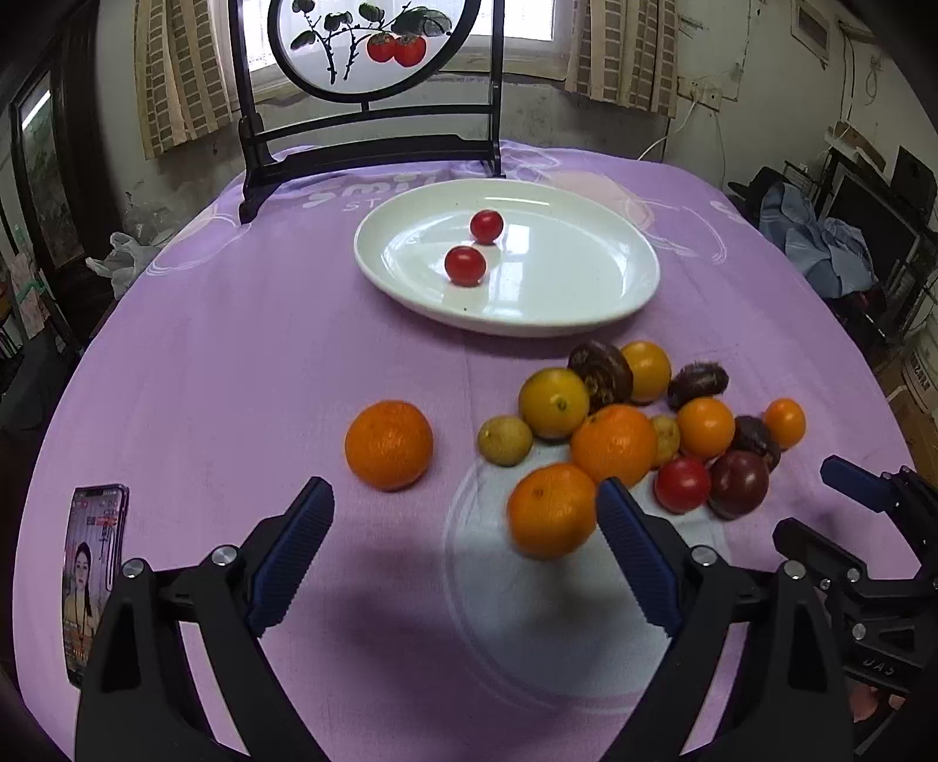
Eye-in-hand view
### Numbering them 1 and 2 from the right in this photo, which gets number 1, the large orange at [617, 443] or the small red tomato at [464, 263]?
the large orange

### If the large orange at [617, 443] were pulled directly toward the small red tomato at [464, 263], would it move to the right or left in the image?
left

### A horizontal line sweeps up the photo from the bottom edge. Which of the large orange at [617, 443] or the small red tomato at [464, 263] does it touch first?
the large orange

